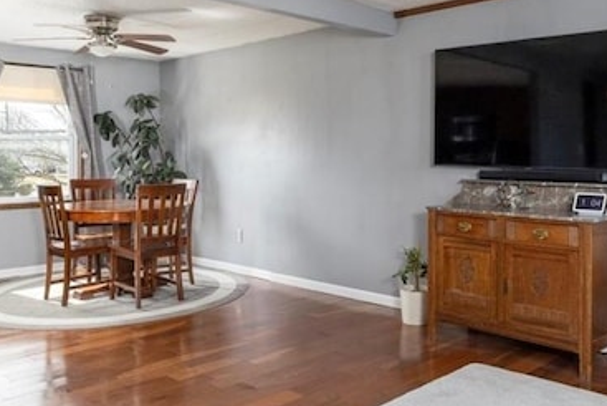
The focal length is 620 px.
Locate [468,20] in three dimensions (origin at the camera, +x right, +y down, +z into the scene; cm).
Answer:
(121, -134, 444)

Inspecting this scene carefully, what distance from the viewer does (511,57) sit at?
4.04m

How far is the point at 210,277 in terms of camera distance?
6.20m

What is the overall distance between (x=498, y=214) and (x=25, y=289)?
13.8ft

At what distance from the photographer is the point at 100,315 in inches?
187

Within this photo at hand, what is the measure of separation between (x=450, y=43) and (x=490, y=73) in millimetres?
527

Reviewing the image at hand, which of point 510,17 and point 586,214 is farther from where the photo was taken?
point 510,17

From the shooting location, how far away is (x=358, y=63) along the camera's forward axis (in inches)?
206

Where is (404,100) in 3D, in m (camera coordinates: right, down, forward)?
(0.81, -0.82, 4.90)

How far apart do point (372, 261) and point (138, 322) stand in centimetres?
190

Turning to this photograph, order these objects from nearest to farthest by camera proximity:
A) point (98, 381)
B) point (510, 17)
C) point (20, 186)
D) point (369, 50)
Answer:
1. point (98, 381)
2. point (510, 17)
3. point (369, 50)
4. point (20, 186)

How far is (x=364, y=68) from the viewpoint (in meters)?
5.19

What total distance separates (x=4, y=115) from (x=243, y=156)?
2428 mm

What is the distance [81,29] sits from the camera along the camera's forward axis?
18.1 feet

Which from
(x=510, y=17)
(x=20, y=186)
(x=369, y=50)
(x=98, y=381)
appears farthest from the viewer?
(x=20, y=186)

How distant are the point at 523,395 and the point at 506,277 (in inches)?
29.6

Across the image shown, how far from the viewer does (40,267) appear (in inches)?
260

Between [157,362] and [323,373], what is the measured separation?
98 cm

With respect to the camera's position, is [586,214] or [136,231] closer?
[586,214]

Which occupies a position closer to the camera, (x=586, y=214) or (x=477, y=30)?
(x=586, y=214)

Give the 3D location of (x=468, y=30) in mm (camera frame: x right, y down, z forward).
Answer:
(1215, -1262, 4446)

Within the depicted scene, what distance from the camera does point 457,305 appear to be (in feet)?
12.9

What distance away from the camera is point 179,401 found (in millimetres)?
3147
